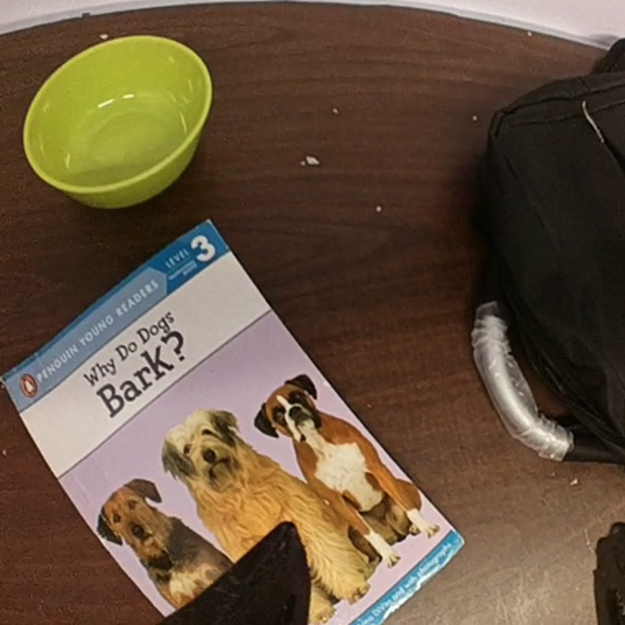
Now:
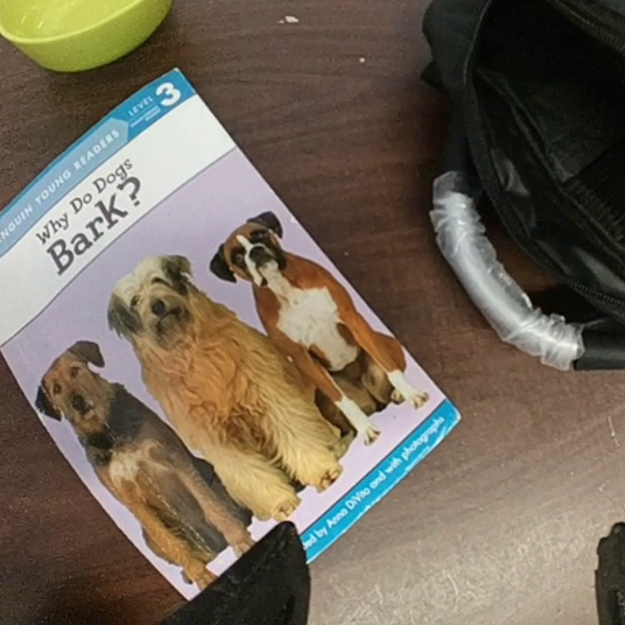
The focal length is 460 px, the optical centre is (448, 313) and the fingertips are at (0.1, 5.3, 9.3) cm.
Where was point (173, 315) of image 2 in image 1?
[224, 464]
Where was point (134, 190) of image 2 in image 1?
[178, 345]
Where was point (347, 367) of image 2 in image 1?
[374, 508]
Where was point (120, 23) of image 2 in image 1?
[155, 177]
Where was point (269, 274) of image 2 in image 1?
[307, 432]
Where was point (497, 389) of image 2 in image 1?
[493, 515]
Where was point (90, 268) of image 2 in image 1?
[141, 415]
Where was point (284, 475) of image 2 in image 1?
[323, 592]
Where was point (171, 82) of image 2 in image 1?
[204, 235]
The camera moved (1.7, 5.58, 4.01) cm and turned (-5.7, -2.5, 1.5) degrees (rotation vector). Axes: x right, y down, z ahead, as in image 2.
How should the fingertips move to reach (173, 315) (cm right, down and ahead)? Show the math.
Match in image 1: (224, 464)
Lens distortion: too large to triangulate
Estimated depth: about 17.3 cm
Right of the camera: about -11.7 cm
Down from the camera: about 0.1 cm
From the fingertips = (right, down, depth) - fingertips = (-11.7, 0.1, 17.3) - (0.1, 5.3, 9.3) = (-11.8, -5.2, 8.0) cm
Between the fingers? no
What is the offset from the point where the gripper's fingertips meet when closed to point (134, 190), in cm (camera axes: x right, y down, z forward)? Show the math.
Match in image 1: (178, 345)
Lens distortion: too large to triangulate
Estimated depth: about 17.5 cm
Right of the camera: about -14.6 cm
Down from the camera: about -5.7 cm
From the fingertips = (right, down, depth) - fingertips = (-14.6, -5.7, 17.5) - (0.1, 5.3, 9.3) = (-14.7, -11.0, 8.2) cm
Between the fingers? no
